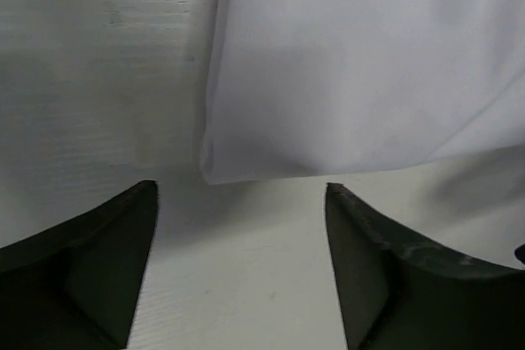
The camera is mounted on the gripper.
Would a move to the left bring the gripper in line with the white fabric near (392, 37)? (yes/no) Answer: No
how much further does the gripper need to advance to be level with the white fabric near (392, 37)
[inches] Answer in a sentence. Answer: For the fingertips to be even with the white fabric near (392, 37), the arm must advance 2.3 inches.
